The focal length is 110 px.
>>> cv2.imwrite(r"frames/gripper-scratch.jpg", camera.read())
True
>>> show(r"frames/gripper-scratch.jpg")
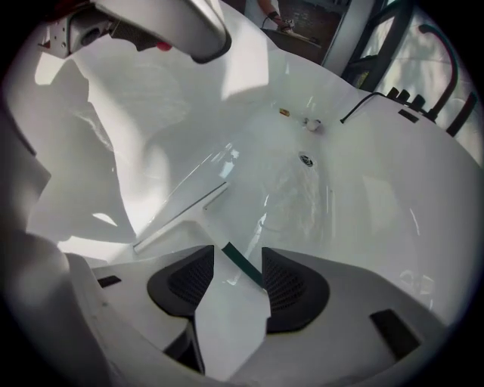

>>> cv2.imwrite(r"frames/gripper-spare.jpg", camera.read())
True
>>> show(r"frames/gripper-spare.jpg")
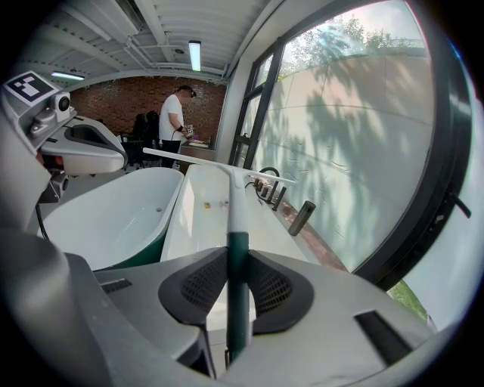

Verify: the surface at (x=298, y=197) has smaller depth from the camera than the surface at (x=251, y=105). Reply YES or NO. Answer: YES
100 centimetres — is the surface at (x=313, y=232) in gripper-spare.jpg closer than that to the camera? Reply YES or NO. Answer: YES
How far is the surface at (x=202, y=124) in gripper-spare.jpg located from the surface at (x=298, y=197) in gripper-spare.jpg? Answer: The distance is about 342.7 centimetres.
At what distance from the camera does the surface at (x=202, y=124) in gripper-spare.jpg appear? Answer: Estimated at 305.0 centimetres.
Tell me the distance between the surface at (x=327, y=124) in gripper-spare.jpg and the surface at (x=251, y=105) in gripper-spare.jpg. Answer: It's about 151.6 centimetres.
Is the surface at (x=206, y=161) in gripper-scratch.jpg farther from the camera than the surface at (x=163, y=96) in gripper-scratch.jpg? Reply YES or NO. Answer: YES
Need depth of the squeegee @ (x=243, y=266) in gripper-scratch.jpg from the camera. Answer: Roughly 21.3 centimetres from the viewpoint.
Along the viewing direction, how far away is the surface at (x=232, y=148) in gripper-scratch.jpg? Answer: Maybe 38.1 centimetres.
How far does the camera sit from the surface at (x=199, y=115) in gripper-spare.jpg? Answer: Roughly 289.4 centimetres.
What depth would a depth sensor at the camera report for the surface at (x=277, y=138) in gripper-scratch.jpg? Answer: The camera is 48.5 centimetres from the surface at (x=277, y=138) in gripper-scratch.jpg.
